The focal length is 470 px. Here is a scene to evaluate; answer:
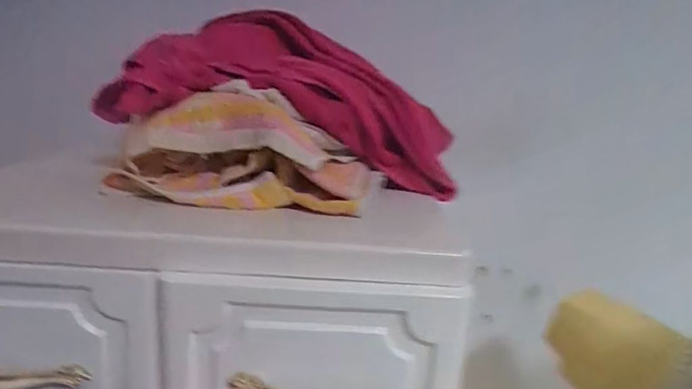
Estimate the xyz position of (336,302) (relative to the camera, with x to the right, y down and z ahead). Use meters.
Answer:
(-0.007, 0.082, 0.359)

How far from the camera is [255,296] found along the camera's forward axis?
35.7 centimetres

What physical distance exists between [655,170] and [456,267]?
44.9 centimetres

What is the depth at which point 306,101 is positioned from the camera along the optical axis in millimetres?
485

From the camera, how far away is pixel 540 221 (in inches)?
28.50

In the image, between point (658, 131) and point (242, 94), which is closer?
point (242, 94)

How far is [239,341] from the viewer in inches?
14.46

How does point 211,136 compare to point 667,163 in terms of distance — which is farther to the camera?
point 667,163

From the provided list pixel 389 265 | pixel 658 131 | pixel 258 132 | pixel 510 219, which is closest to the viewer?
pixel 389 265

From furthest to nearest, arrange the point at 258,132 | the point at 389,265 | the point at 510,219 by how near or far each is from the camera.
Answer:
the point at 510,219 > the point at 258,132 > the point at 389,265

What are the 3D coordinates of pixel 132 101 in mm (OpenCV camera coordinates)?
(-212, -93, 468)

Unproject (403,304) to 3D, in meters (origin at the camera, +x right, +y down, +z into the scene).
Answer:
(0.043, 0.084, 0.356)

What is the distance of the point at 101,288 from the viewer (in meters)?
0.367

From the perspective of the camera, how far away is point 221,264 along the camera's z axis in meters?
0.362

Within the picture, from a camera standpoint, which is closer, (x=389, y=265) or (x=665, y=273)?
(x=389, y=265)

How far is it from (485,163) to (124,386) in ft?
1.638

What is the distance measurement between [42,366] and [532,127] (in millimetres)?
571

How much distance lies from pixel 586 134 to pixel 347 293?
414mm

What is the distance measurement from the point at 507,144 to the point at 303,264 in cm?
37.5

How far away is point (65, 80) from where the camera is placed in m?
0.545

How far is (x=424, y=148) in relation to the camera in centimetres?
59.6

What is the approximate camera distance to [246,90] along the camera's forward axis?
451mm

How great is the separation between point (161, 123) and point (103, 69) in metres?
0.121
